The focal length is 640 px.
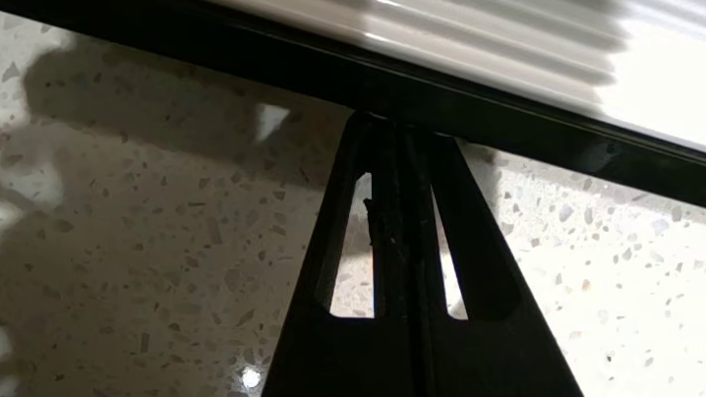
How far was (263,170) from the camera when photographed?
16.5 centimetres

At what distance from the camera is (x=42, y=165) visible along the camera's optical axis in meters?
0.157

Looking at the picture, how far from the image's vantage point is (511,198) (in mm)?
176

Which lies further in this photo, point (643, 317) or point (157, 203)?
point (643, 317)

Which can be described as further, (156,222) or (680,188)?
(156,222)

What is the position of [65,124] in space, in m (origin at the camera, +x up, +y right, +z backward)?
(0.018, -0.070, -0.154)

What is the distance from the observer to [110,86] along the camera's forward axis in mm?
152

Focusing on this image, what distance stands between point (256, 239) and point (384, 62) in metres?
0.091

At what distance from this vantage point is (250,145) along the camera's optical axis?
16.2 centimetres

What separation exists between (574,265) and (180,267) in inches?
4.38

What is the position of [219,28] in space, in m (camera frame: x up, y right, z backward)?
(0.023, -0.018, -0.086)

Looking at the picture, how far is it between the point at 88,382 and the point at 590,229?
0.483ft

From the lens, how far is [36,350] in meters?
0.174

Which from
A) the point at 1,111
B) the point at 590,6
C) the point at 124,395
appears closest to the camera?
the point at 590,6

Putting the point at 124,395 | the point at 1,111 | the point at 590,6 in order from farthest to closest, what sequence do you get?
1. the point at 124,395
2. the point at 1,111
3. the point at 590,6

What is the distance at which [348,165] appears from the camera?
4.56 inches

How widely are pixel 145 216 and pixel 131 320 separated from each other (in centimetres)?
3.1

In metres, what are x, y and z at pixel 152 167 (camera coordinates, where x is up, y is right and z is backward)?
(0.008, -0.051, -0.161)

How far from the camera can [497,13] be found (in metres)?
0.090

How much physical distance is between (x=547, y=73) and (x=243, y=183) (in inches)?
3.64

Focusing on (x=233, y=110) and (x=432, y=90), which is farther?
(x=233, y=110)

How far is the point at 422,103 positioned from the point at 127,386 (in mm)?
132

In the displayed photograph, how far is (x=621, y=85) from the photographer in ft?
0.314
